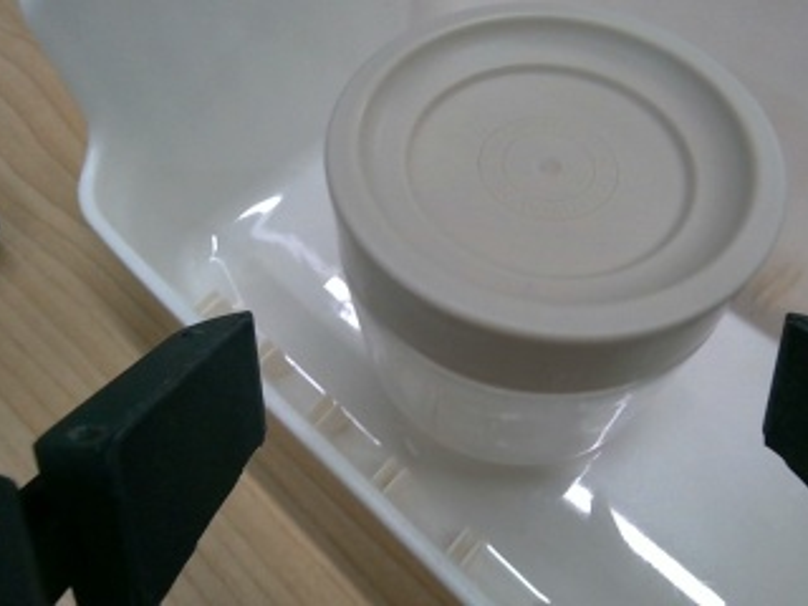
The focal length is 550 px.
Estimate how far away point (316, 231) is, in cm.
19.3
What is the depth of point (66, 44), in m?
0.128
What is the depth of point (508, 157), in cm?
10.1
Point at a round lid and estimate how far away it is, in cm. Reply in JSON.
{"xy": [556, 170], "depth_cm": 9.9}
